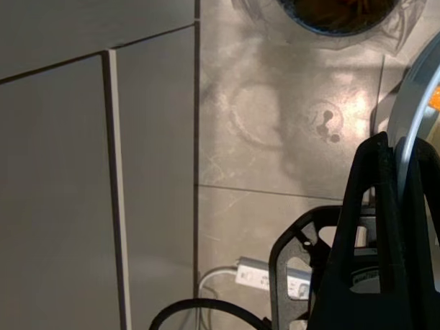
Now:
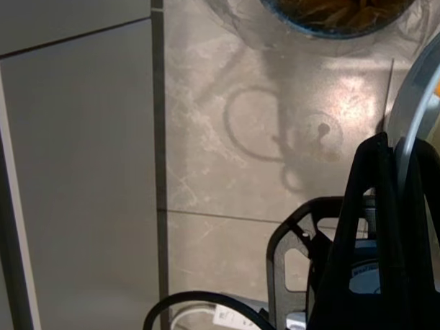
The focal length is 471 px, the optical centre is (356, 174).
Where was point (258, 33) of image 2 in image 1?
[282, 32]
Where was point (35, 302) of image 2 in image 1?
[124, 224]
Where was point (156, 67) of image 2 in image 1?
[194, 65]
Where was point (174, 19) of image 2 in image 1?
[208, 26]
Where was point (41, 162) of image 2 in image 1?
[132, 123]
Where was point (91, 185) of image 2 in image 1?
[156, 147]
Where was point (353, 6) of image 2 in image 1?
[351, 14]
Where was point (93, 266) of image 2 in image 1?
[155, 211]
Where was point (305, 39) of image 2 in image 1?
[315, 38]
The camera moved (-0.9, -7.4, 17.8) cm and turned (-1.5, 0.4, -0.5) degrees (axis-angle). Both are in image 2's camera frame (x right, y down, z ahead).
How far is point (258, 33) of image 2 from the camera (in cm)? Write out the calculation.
Same point in image 1: (282, 32)
Lens distortion: small
With the camera's turn undone = (282, 32) rotated by (1.5, -0.4, 0.5) degrees = (279, 18)
Parallax in x = 279 - 258 = 21 px
Pixels from centre = 279 - 356 = -77 px
Depth = (focal length · move right - pixels from centre · move ahead) / parallax = (471 · (-0.9) - (-77) · 17.8) / 21 = (-423.9 - (-1370.6)) / 21 = 946.7 / 21 = 45.1 cm
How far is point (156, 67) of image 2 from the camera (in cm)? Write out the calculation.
Same point in image 1: (194, 65)
Lens distortion: small
With the camera's turn undone = (194, 65) rotated by (1.5, -0.4, 0.5) degrees = (190, 50)
Parallax in x = 190 - 156 = 34 px
Pixels from centre = 190 - 356 = -166 px
Depth = (focal length · move right - pixels from centre · move ahead) / parallax = (471 · (-0.9) - (-166) · 17.8) / 34 = (-423.9 - (-2954.8)) / 34 = 2530.9 / 34 = 74.4 cm
